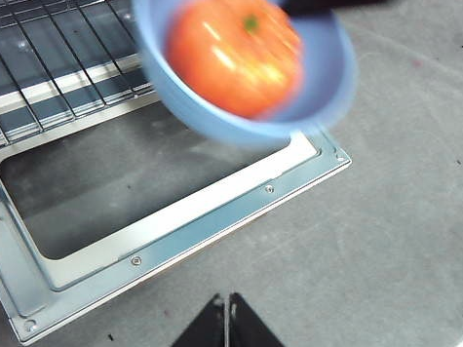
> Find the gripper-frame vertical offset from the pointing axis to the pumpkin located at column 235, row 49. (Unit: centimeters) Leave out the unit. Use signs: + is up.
6
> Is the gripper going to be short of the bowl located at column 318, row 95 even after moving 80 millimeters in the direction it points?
yep
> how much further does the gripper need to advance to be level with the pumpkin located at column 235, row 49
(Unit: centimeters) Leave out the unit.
16
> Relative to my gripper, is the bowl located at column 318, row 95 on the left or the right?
right
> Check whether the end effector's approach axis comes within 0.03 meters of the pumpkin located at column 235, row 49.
nope
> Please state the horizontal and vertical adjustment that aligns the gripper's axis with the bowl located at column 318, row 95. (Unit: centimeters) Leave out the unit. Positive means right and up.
(6, 4)
